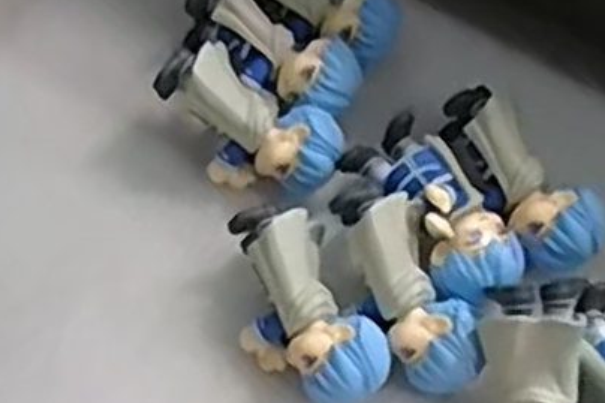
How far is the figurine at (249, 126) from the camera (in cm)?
34.4
